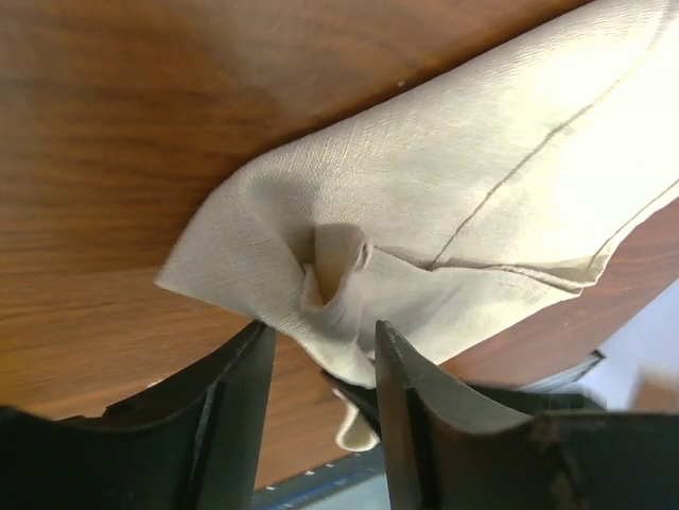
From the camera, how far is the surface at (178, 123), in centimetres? 11.3 cm or so.
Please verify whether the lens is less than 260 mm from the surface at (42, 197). Yes.
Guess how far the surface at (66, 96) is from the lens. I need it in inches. I'd say 3.8 in.
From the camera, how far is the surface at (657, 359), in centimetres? 62.5 cm.
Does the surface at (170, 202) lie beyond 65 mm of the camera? Yes.
